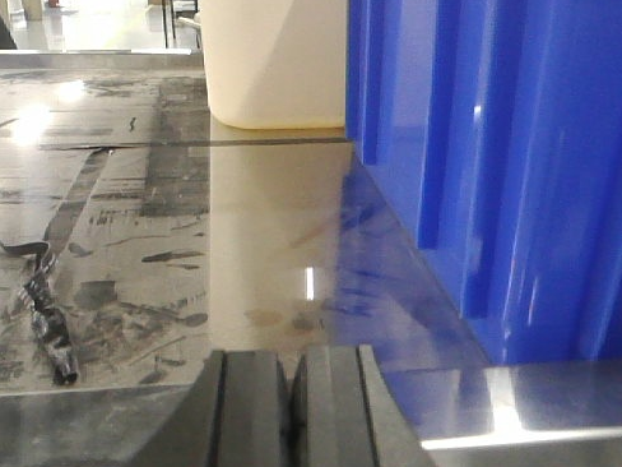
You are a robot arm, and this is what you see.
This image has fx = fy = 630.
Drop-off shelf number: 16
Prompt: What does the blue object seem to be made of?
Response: Plastic

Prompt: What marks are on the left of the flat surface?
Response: Dark smudges and streaks

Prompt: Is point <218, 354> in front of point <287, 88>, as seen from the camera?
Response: yes

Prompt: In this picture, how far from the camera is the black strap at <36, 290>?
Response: 30.1 cm

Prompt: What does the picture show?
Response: A gripper faces a shiny, smudged surface with a blue ribbed object on the right, a cream-colored container at the back and a twisted dark strip on the left.

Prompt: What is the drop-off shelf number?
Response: The drop-off shelf number is 16.

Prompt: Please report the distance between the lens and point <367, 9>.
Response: 40.1 cm

